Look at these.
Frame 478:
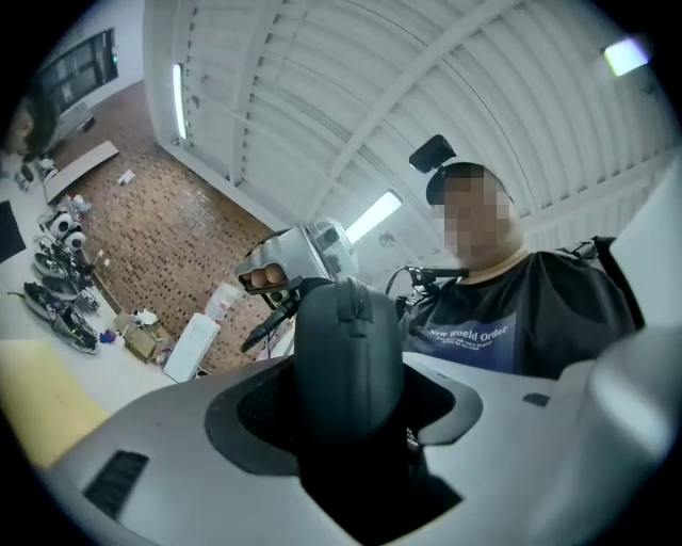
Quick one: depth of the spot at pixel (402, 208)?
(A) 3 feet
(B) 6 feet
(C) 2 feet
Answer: B
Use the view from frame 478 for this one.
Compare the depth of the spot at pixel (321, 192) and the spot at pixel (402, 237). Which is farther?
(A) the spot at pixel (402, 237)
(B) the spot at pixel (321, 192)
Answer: A
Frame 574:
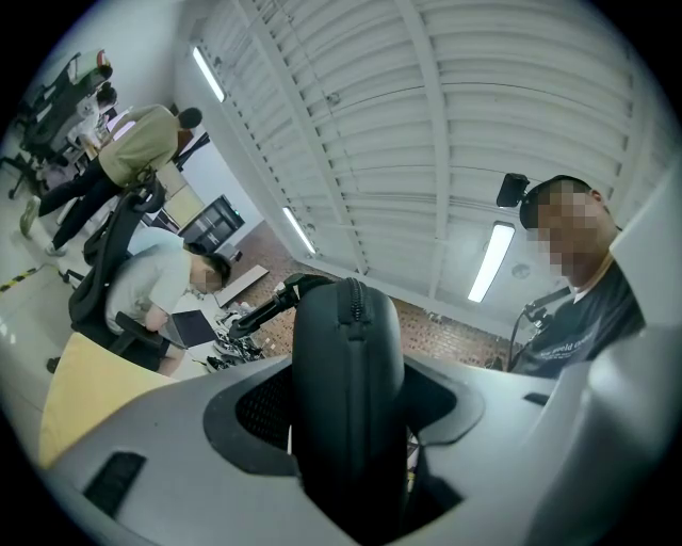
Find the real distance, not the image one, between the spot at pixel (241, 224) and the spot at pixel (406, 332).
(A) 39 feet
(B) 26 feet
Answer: B
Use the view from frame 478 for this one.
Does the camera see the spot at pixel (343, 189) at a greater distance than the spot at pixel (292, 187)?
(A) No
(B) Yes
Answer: A
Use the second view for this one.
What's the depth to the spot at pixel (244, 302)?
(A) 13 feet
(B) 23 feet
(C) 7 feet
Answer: A
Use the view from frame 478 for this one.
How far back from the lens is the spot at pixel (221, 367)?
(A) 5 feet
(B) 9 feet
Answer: A
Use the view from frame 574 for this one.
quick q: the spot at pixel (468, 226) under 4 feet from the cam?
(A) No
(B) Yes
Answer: A
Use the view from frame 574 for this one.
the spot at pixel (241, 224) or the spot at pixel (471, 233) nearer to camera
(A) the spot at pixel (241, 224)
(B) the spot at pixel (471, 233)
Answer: B
